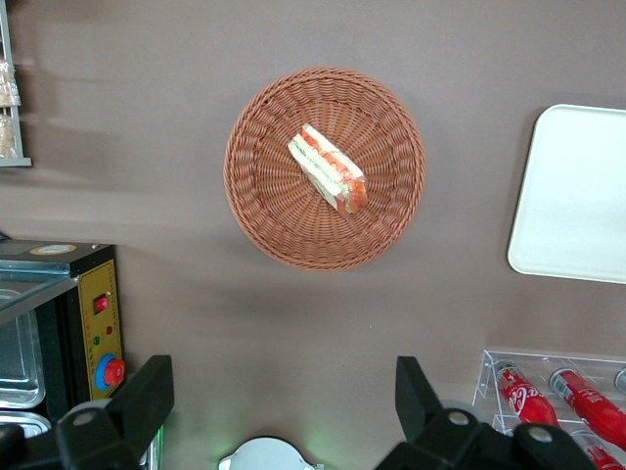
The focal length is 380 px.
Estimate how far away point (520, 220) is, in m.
0.605
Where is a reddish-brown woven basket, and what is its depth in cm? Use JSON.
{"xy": [281, 212], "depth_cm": 60.5}
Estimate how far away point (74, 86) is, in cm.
58.8
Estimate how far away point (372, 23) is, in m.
0.552
